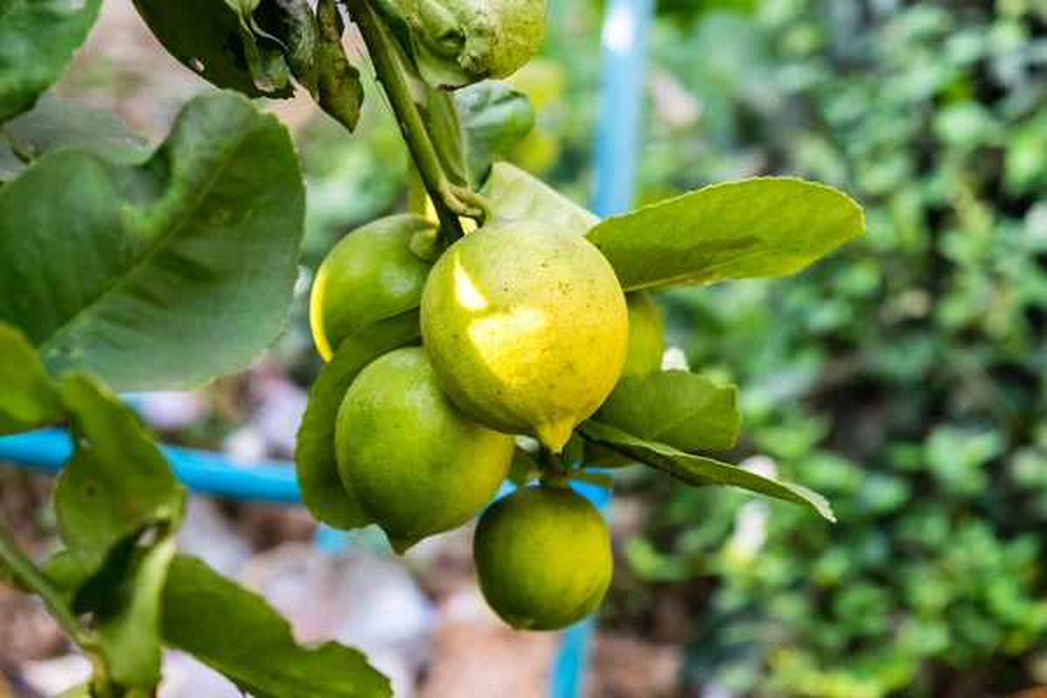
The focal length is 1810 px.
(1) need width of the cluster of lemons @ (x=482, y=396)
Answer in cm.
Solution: 9.6 centimetres.
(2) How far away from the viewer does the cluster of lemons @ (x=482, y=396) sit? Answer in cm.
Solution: 50.0 centimetres.
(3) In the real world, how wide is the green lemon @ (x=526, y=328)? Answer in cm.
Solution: 5.5 centimetres.
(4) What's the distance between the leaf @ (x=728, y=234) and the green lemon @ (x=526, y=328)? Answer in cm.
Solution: 7.4 centimetres.
